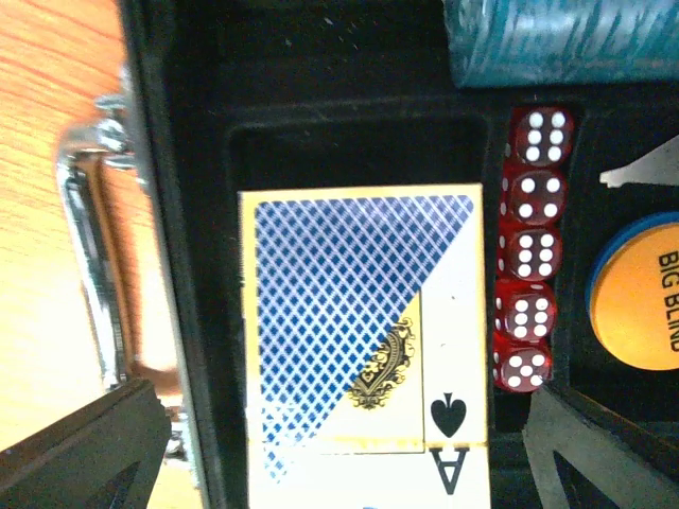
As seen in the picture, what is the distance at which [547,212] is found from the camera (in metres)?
0.115

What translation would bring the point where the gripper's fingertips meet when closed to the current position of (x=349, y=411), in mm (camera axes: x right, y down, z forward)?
(1, 8, 15)

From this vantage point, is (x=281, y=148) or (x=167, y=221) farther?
(x=281, y=148)

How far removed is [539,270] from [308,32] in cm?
9.4

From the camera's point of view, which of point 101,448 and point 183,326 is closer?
point 101,448

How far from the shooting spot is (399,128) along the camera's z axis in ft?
0.409

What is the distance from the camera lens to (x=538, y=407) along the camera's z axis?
88mm

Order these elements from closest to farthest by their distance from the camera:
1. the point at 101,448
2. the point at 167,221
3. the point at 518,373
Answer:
1. the point at 101,448
2. the point at 167,221
3. the point at 518,373

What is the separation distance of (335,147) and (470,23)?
0.168ft

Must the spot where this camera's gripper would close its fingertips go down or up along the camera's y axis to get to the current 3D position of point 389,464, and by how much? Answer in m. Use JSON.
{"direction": "down", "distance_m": 0.022}

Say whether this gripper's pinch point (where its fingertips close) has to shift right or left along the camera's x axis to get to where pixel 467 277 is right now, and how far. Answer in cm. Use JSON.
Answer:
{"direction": "right", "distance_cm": 3.3}

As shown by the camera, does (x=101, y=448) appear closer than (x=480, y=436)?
Yes

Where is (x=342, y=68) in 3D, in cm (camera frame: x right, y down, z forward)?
(0.1, -5.0, 11.1)

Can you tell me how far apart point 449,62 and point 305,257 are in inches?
2.47

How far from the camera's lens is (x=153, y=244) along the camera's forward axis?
139 mm

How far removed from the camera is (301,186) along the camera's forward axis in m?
0.130

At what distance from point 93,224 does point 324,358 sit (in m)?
0.086

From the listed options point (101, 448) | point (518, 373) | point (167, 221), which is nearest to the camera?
point (101, 448)

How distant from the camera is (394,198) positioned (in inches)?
4.29

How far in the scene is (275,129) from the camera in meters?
0.108

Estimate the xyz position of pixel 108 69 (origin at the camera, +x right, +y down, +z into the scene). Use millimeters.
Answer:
(-71, -56, 126)

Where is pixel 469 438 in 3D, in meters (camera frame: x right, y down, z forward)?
(0.034, 0.049, 0.109)

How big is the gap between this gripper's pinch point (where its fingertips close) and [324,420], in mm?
19

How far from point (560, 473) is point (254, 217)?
0.293 ft

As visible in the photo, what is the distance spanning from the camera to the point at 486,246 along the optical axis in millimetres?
119

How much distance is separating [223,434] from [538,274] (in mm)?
101

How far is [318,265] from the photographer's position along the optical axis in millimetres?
111
